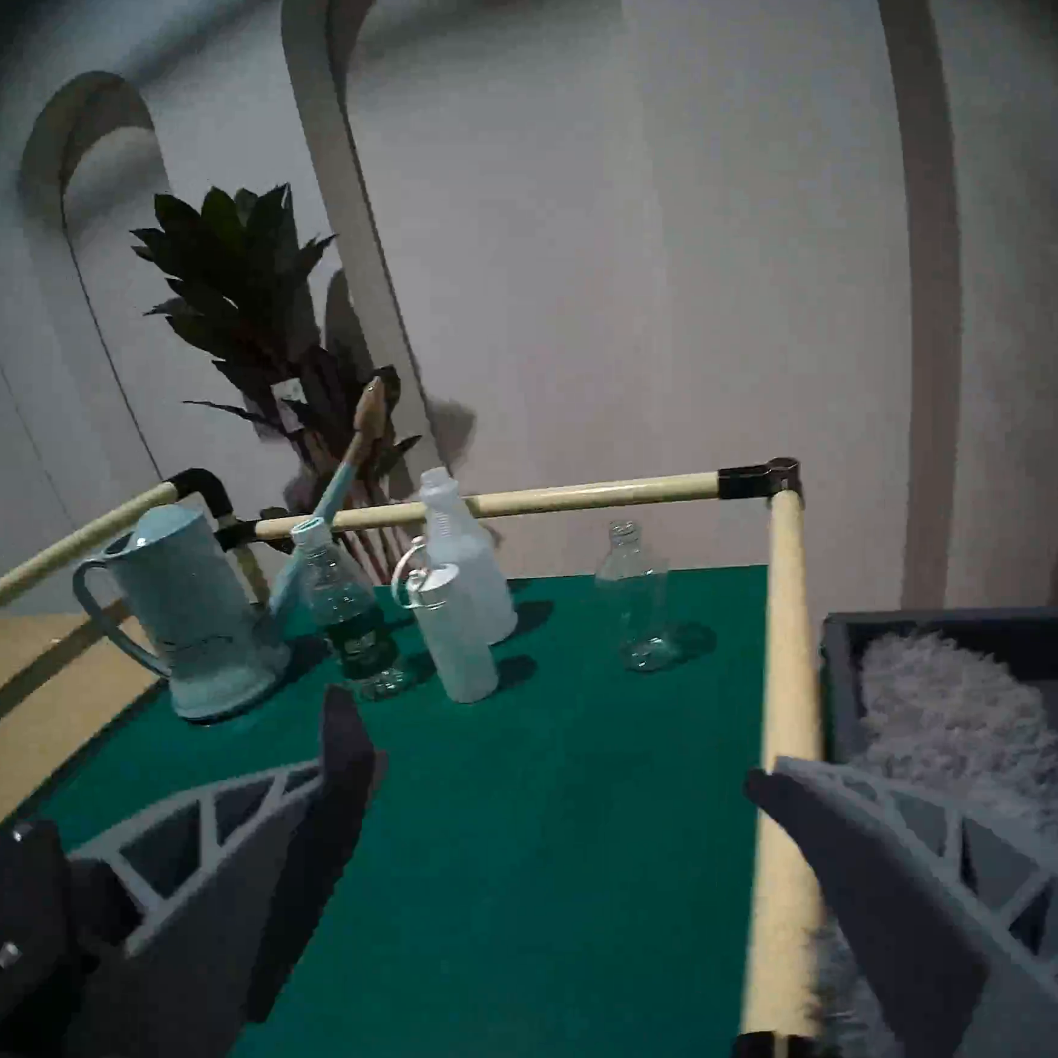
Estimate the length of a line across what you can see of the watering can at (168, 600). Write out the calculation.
Physical size ≈ 21.6 cm
Edge pixels: (124, 534), (242, 708)
Size in pixels = √((242 − 124)² + (708 − 534)²) = 210 px
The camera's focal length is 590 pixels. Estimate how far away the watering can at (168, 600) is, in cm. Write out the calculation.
Distance from the camera = focal length × physical size / size in pixels = 590 × 21.6 / 210 = 60.7 cm
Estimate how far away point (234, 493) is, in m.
2.146
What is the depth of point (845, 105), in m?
0.990
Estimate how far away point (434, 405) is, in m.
1.769
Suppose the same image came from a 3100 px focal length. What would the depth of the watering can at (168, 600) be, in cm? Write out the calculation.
Distance from the camera = focal length × physical size / size in pixels = 3100 × 21.6 / 210 = 318.9 cm
